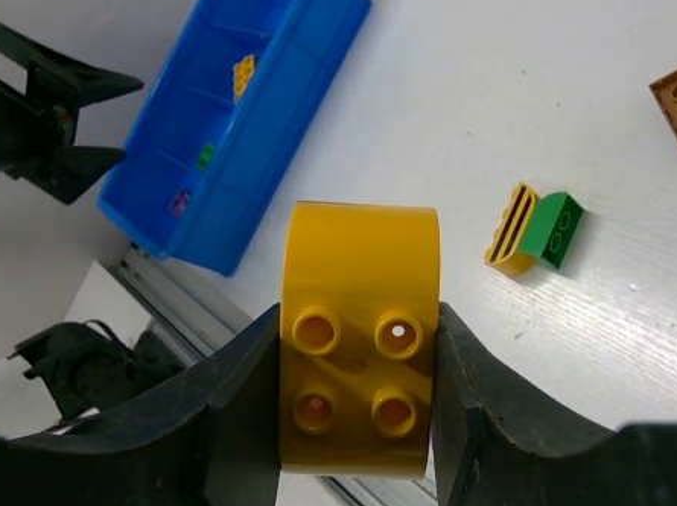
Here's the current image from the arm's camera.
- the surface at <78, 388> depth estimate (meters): 0.529
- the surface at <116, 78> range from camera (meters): 0.532
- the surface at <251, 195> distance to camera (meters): 0.618
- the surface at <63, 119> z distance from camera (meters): 0.494
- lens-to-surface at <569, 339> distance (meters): 0.383
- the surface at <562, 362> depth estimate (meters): 0.382
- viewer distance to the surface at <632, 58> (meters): 0.410
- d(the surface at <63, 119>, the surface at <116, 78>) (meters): 0.065
